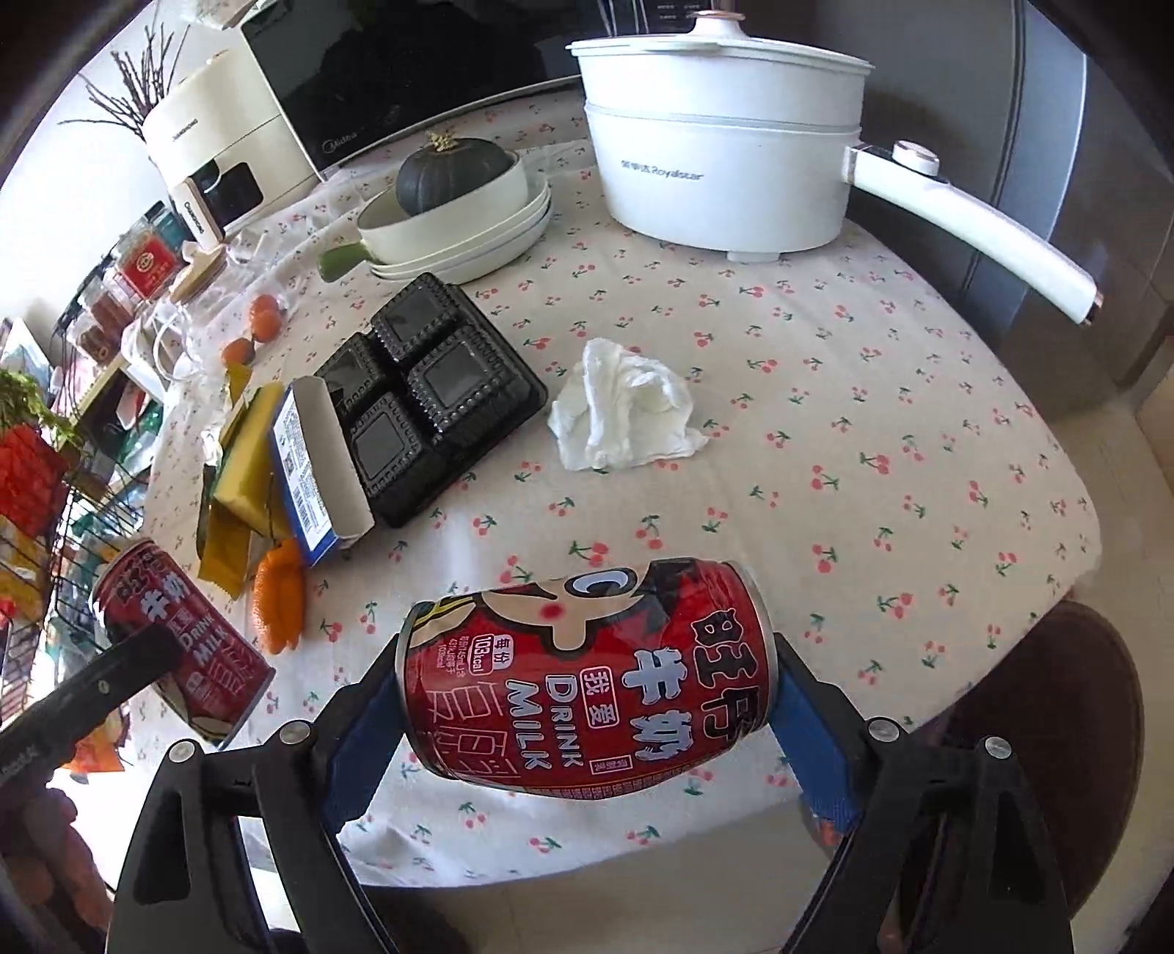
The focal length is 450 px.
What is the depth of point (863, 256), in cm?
28.1
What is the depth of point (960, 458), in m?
0.188
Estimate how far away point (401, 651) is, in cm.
9.6
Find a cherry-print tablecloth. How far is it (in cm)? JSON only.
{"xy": [843, 439], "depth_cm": 20.6}
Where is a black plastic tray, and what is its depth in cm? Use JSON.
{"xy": [434, 382], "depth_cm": 20.7}
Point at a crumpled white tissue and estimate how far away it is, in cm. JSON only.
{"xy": [624, 410], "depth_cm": 21.0}
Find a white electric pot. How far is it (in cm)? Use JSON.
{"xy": [720, 169], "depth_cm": 22.1}
